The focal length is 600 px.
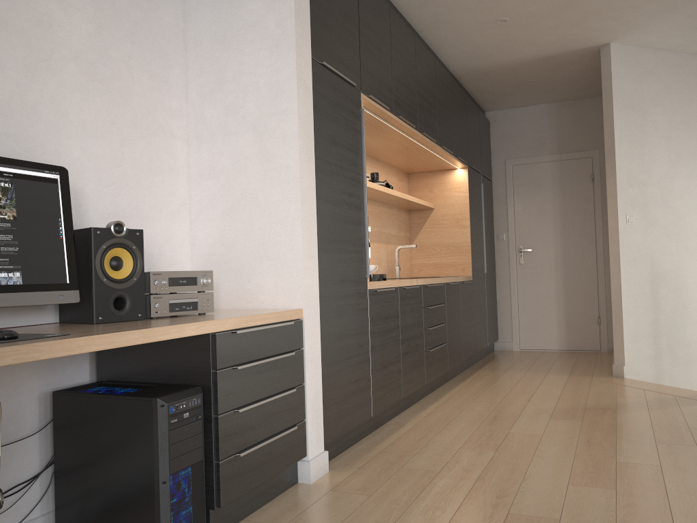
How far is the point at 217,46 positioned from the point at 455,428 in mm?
2383

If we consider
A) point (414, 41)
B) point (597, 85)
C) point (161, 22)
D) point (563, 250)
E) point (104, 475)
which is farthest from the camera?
point (563, 250)

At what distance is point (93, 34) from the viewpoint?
238 centimetres

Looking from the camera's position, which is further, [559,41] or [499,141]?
[499,141]

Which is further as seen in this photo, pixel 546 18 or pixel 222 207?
pixel 546 18

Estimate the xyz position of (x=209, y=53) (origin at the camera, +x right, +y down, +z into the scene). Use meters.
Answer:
(-0.65, -0.98, 2.83)

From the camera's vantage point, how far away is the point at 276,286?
2674mm

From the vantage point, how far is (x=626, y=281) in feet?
15.9

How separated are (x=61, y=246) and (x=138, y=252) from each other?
26 cm

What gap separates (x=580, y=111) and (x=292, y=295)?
5011 millimetres

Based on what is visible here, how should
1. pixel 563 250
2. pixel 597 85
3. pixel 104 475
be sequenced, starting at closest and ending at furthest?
pixel 104 475
pixel 597 85
pixel 563 250

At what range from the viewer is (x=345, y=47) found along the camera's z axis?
3.16 metres

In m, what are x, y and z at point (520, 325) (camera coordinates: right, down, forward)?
(1.90, 0.71, 6.69)

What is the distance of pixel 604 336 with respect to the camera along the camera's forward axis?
6.33 metres

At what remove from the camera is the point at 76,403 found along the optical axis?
6.53 ft

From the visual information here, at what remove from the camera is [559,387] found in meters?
4.53

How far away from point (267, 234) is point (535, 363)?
12.6 feet

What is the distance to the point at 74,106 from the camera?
228cm

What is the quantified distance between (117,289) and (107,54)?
3.33 feet

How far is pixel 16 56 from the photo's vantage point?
6.78ft

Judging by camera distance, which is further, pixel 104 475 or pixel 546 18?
pixel 546 18

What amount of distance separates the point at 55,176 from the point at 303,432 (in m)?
1.40

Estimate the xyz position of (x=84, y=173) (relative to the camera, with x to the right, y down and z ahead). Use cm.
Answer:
(-101, -33, 231)
